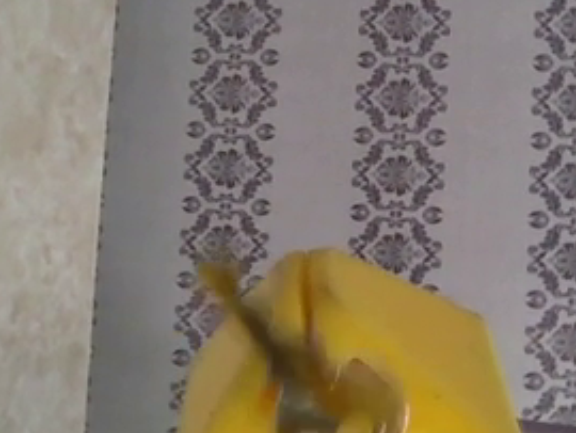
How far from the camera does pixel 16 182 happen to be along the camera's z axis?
464 millimetres

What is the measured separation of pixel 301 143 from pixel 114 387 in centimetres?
23.8

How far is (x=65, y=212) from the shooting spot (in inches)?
20.95

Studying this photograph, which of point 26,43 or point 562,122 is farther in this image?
point 562,122

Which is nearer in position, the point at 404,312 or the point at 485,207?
the point at 404,312

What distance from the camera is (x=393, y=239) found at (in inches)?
25.18

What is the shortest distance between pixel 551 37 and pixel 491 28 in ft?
0.15

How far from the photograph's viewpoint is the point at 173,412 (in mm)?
650

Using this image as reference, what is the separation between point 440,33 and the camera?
0.65m

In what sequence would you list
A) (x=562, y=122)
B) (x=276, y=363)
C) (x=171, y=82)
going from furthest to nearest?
(x=171, y=82) > (x=562, y=122) > (x=276, y=363)

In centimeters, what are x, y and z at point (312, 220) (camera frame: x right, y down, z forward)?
(1.9, 0.3, 65.0)

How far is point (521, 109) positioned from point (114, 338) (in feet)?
1.18

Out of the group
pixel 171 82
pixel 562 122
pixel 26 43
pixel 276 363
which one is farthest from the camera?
pixel 171 82

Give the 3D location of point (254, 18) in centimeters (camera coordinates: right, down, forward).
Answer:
(-2.6, -15.8, 66.8)

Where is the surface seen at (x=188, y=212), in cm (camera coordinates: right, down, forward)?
(-7.8, -0.4, 66.2)

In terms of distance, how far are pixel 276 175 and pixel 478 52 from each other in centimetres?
18.3

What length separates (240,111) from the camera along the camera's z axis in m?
0.66

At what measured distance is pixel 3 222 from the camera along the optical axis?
1.484 feet

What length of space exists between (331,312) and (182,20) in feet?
1.97

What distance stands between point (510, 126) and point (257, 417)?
0.56 m

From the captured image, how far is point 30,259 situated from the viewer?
0.49 metres

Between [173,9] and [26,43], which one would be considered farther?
[173,9]

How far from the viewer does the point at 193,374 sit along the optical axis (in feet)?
0.43
